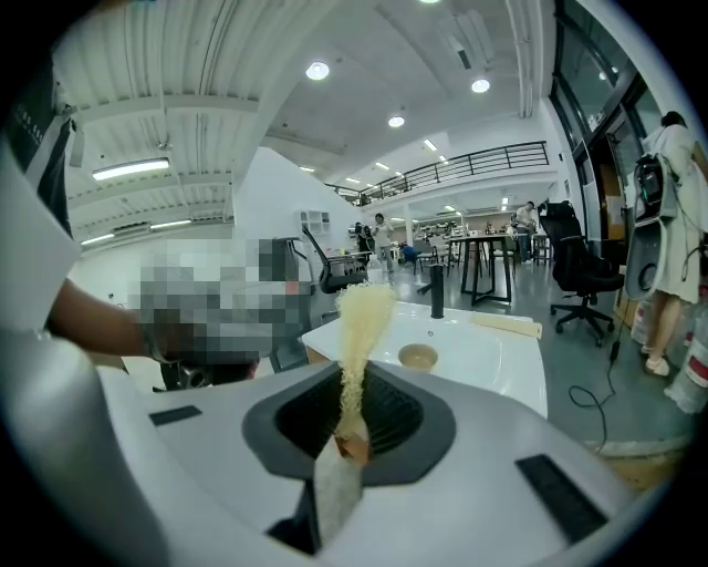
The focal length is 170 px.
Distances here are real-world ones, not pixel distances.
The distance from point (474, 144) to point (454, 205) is 216 centimeters.
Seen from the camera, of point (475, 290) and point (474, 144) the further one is point (474, 144).
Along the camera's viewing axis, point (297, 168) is 389 centimeters out.
